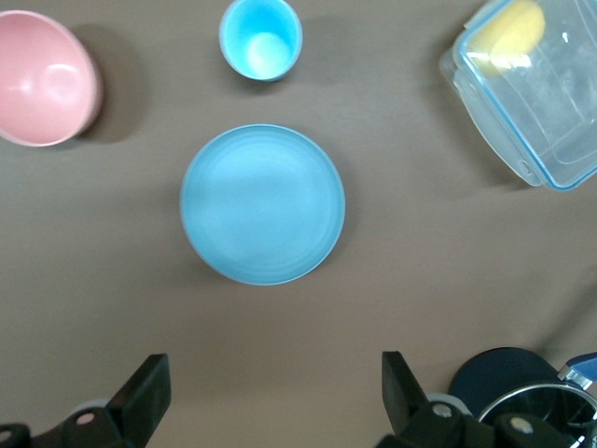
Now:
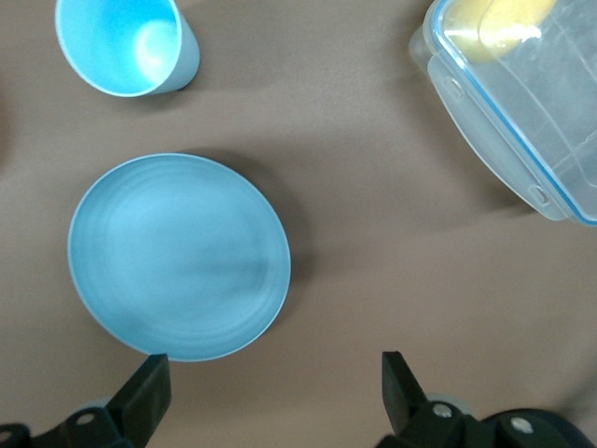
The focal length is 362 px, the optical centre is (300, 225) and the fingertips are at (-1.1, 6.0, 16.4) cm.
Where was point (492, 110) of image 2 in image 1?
[495, 106]
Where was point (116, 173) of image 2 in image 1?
[224, 136]
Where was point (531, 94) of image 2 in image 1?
[521, 97]
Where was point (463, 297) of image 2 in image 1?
[467, 253]
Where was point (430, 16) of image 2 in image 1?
[458, 42]
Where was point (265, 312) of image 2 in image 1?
[319, 251]
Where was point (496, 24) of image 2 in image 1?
[501, 51]
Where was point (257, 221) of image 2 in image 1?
[322, 182]
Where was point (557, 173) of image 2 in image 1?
[537, 152]
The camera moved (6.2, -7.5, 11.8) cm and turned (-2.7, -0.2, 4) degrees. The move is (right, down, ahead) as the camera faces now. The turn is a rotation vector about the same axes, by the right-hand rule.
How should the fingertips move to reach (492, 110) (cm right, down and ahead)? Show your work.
Match in image 1: (495, 106)
Lens distortion: small
Corrected for the turn = (495, 106) rotated by (2.7, 0.2, -4) degrees = (491, 73)
Shift in y = 73 − 110 = -37 px
Pixels from centre = 73 − 225 = -152 px
Depth = (focal length × move down − pixels from centre × move ahead) / shift = (362 × (-7.5) − (-152) × 11.8) / (-37) = (-2715 − (-1793.6)) / (-37) = -921.4 / (-37) = 24.9 cm
Right of the camera ≈ 13.3 cm
Down from the camera ≈ -8.0 cm
From the fingertips = (right, down, depth) − fingertips = (13.3, -8.0, 24.9) − (-1.1, 6.0, 16.4) = (14.4, -14.0, 8.5) cm
Would the fingertips close on that exact spot? no
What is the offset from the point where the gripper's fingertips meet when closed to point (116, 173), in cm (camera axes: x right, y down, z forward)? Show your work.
Match in image 1: (224, 136)
Lens distortion: small
Corrected for the turn = (224, 136) rotated by (2.7, 0.2, -4) degrees = (218, 123)
Shift in x = 218 − 116 = 102 px
Pixels from centre = 218 − 300 = -82 px
Depth = (focal length × move right − pixels from centre × move ahead) / shift = (362 × 6.2 − (-82) × 11.8) / 102 = (2244.4 − (-967.6)) / 102 = 3212 / 102 = 31.5 cm
Right of the camera ≈ -16.2 cm
Down from the camera ≈ -4.6 cm
From the fingertips = (right, down, depth) − fingertips = (-16.2, -4.6, 31.5) − (-1.1, 6.0, 16.4) = (-15.1, -10.6, 15.1) cm
Would the fingertips close on that exact spot? no
